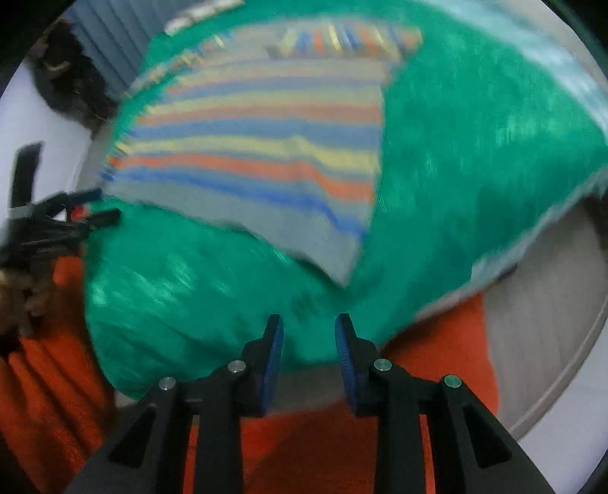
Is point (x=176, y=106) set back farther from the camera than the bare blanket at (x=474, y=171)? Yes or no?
Yes.
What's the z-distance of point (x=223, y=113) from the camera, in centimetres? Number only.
21.1
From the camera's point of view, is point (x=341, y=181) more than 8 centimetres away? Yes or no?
Yes.
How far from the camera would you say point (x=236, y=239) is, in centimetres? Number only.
16.1
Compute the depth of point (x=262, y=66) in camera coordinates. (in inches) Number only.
9.6
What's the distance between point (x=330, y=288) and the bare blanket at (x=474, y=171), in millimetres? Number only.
147
